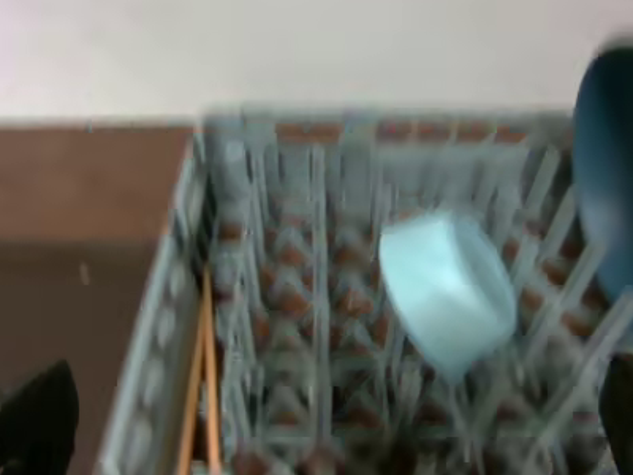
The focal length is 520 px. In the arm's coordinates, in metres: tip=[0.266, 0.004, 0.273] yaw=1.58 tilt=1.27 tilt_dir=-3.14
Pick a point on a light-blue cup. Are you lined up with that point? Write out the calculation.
Light-blue cup: at (442, 263)
Spot straight below the gripper: below the picture
Error right in the picture ≈ 0.066 m
Error up in the picture ≈ 0.176 m
Picture right, in the arm's axes = (cos(yaw), sin(yaw)) = (cos(1.58), sin(1.58)) = (-0.009, 1.000)
Picture up, in the arm's axes = (-sin(yaw), cos(yaw)) = (-1.000, -0.009)
Move = error right * picture right + error up * picture up = 0.066 * (-0.009, 1.000) + 0.176 * (-1.000, -0.009) = (-0.177, 0.064) m
New position = tip + move = (0.266, 0.004) + (-0.177, 0.064) = (0.089, 0.068) m
Length of the move = sqrt((-0.177)^2 + 0.064^2) = 0.188 m
Lined up (within 0.02 m)? 0.188 >= 0.02, so no
